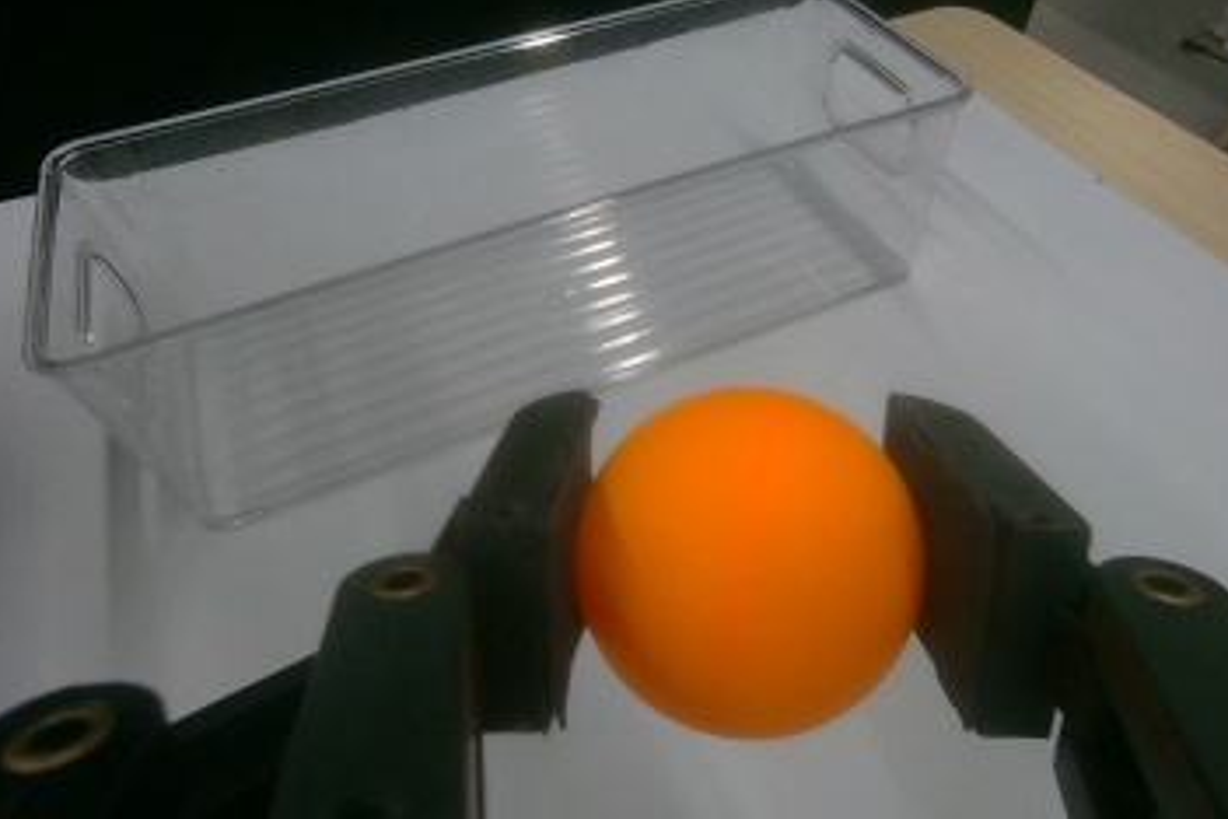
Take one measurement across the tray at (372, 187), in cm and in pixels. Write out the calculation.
Actual span: about 24.6 cm
Opposite edges: (30, 362), (946, 145)
Span in the image = sqrt((946 - 30)^2 + (362 - 145)^2) = 941 px
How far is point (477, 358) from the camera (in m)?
0.226
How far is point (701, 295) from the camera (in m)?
0.246
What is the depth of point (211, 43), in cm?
80.5
